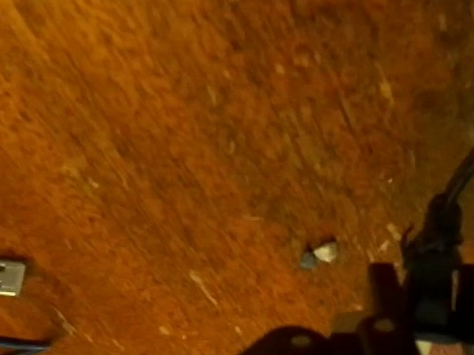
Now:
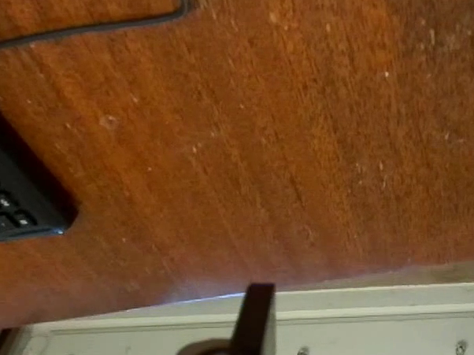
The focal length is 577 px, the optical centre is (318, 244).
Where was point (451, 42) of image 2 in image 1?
hidden
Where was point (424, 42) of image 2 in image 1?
hidden
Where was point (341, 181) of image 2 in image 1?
out of view
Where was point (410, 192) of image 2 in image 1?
out of view
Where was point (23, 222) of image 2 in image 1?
out of view
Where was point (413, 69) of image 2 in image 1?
hidden
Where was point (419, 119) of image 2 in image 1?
out of view
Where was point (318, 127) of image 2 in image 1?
out of view
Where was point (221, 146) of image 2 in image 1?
out of view
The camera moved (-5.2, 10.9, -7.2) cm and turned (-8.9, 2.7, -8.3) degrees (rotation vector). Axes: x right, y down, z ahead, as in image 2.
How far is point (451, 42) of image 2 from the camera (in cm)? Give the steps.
In image 1: hidden, so can't triangulate
Depth ≈ 31.9 cm
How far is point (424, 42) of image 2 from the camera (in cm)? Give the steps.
In image 1: hidden, so can't triangulate
Depth ≈ 31.8 cm
